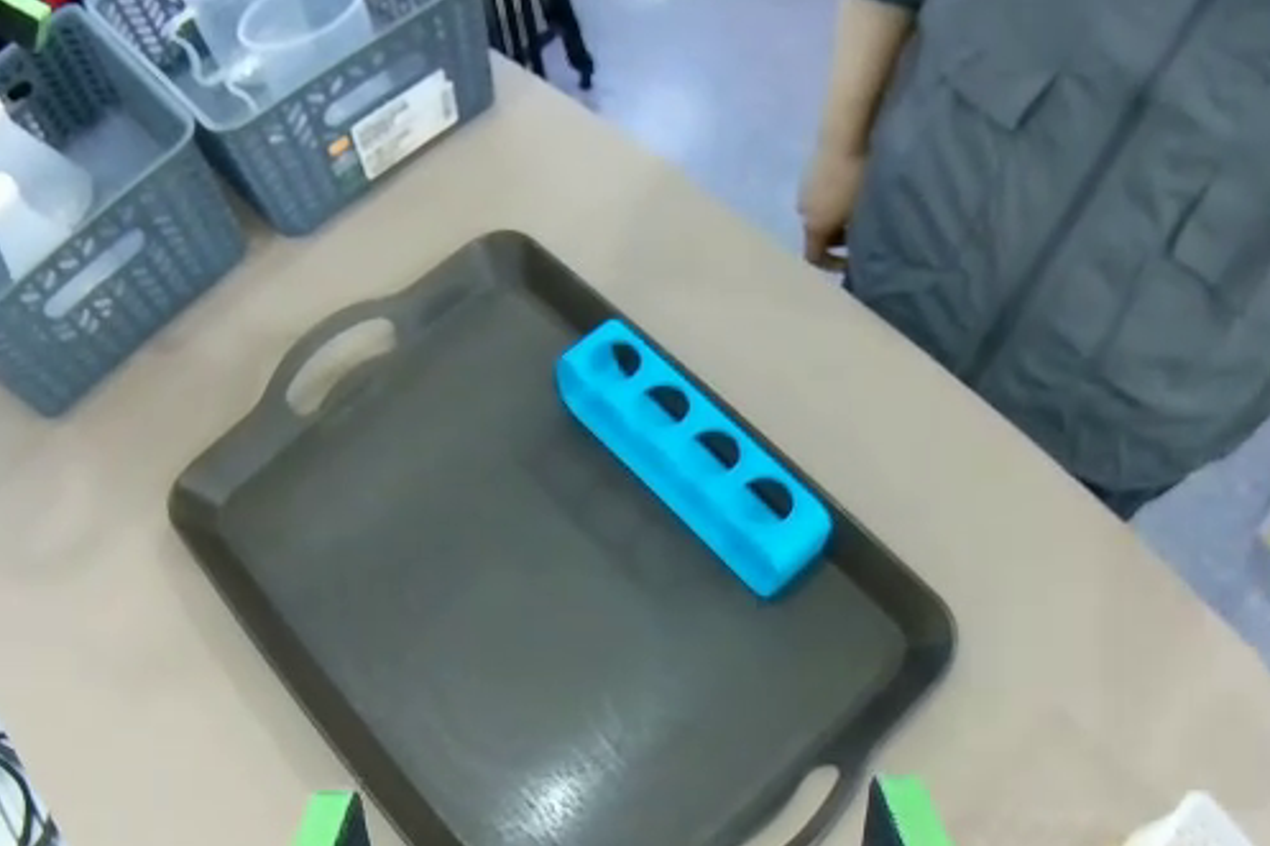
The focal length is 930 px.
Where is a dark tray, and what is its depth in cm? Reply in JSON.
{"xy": [571, 709], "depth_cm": 48.5}
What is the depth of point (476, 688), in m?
0.495
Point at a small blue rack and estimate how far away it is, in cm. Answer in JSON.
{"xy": [686, 448], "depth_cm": 47.3}
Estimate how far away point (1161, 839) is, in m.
0.364
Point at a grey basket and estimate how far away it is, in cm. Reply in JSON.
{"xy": [49, 330], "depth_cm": 53.3}
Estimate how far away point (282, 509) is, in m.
0.546
